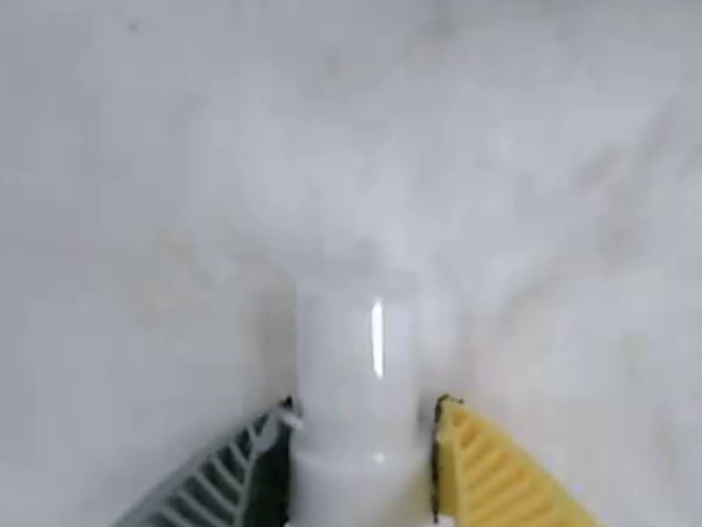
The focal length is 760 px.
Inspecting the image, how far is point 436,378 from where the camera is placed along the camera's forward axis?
0.432 ft

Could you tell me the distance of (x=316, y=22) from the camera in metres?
0.119

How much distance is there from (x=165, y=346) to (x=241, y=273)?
0.018m

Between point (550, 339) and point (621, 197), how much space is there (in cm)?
2.7

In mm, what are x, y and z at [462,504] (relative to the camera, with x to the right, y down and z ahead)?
(15, 33, 102)

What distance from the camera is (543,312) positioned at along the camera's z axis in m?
0.130

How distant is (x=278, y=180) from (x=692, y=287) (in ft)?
0.236

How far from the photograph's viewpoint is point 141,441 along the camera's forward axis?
13.0 cm

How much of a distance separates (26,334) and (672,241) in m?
0.108

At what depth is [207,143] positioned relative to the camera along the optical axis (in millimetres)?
121

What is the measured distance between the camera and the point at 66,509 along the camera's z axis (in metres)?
0.133

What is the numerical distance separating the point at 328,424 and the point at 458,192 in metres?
0.043

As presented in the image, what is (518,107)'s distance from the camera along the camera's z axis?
123 millimetres

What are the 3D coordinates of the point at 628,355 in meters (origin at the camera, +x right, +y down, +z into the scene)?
(0.048, 0.016, 0.131)

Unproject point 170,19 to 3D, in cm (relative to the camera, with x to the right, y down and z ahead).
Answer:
(-2.7, -3.6, 11.8)

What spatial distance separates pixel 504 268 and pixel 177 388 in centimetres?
5.9

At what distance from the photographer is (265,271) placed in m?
0.126

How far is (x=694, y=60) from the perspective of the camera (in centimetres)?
12.2
